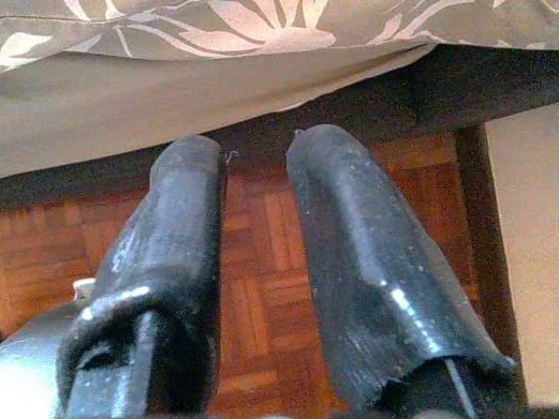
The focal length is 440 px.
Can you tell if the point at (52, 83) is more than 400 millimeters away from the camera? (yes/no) No.
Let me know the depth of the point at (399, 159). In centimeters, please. Somewhere near 76 centimeters.
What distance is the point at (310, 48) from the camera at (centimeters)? The camera is 23 centimeters from the point at (310, 48).
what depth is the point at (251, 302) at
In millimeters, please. 725 millimeters from the camera.
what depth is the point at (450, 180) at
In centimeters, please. 78 centimeters or so.
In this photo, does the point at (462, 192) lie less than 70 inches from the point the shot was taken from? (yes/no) Yes.
